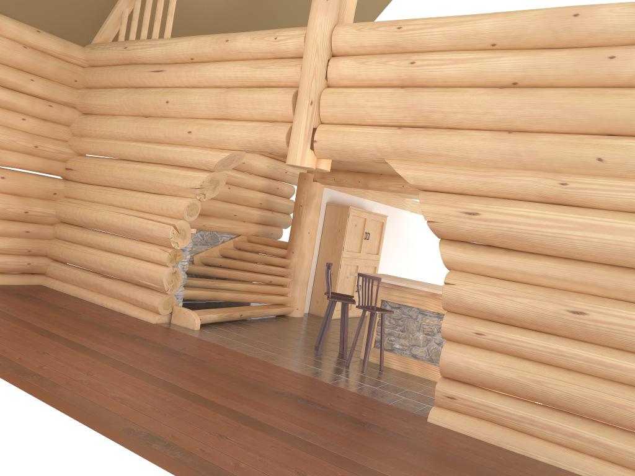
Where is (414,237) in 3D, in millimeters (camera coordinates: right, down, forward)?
(2824, -9, 16003)

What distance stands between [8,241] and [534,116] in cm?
853

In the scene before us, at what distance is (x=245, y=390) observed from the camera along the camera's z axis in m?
5.89

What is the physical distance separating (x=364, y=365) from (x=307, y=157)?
291 centimetres

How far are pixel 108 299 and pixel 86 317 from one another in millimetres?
970

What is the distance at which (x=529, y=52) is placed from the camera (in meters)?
5.76

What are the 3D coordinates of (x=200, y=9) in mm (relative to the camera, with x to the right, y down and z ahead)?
(-2286, -4468, 10753)

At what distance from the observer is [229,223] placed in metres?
11.2

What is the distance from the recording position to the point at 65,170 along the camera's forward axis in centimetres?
1011

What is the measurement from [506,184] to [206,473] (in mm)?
3986

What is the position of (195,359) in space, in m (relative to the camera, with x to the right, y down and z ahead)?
(-1.50, 1.50, 6.75)

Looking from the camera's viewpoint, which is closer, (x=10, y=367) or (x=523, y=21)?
(x=10, y=367)

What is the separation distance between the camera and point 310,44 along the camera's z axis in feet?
23.2

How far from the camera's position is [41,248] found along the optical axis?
9932 millimetres

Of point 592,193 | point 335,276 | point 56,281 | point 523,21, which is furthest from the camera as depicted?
point 335,276

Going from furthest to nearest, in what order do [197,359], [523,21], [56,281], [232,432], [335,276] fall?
[335,276], [56,281], [197,359], [523,21], [232,432]

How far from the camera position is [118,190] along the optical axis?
9345 mm

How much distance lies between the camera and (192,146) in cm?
839

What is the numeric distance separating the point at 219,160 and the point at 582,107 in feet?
15.6

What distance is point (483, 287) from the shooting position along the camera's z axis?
225 inches

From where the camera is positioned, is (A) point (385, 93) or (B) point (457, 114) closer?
(B) point (457, 114)

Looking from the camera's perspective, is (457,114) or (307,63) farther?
(307,63)

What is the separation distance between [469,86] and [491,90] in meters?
0.35
